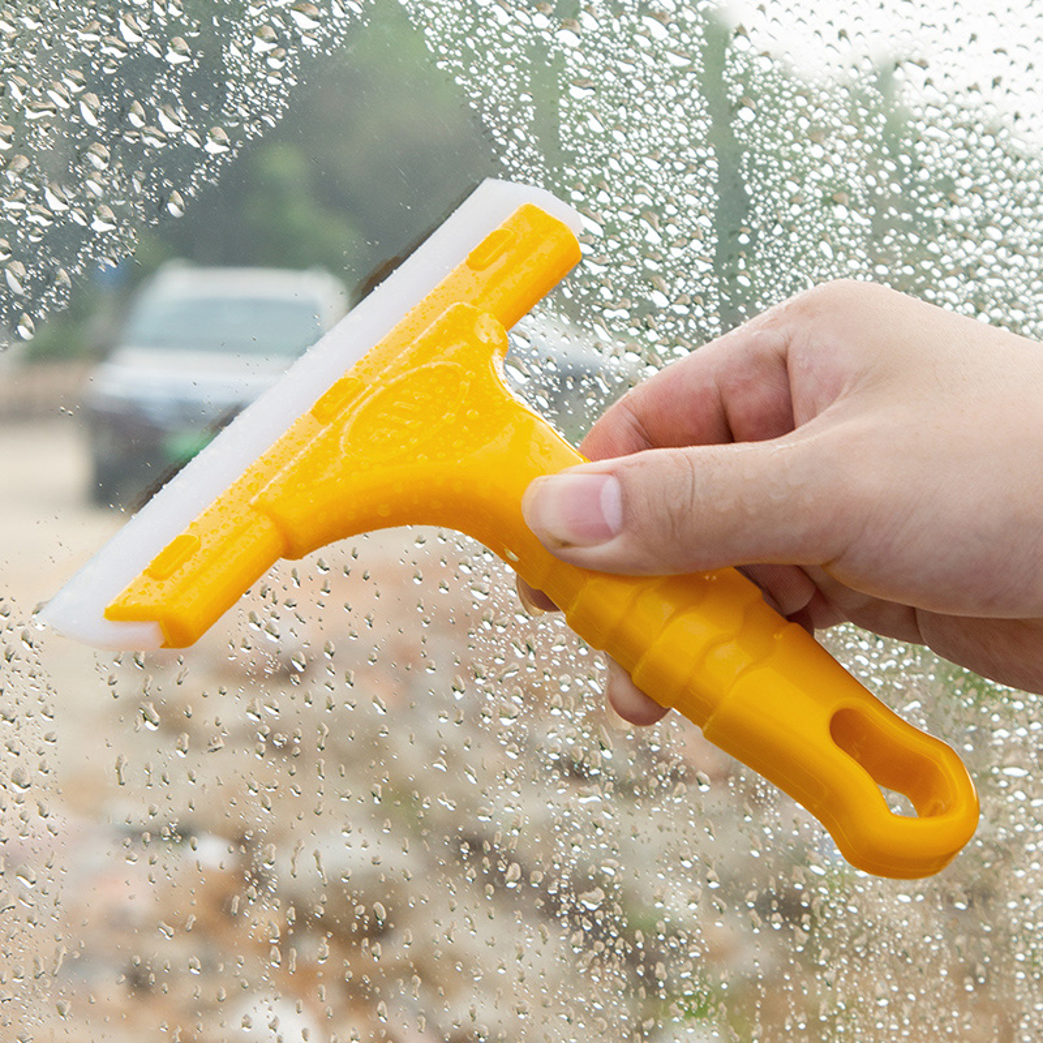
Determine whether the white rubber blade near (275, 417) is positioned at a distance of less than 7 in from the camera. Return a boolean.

false

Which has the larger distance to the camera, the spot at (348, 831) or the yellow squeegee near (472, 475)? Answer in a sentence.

In this photo, of the spot at (348, 831) and the yellow squeegee near (472, 475), the more distant one is the spot at (348, 831).

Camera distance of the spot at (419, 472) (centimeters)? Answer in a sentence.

The spot at (419, 472) appears at a camera distance of 31.4 cm.

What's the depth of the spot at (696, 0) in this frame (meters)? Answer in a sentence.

The spot at (696, 0) is at a depth of 0.415 m.

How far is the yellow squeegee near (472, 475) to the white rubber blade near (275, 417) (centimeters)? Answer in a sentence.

The 3D distance between the yellow squeegee near (472, 475) and the white rubber blade near (275, 417) comes to 4.8 cm.

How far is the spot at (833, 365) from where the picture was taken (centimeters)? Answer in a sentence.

From the viewpoint of this photo, the spot at (833, 365) is 32.9 cm away.

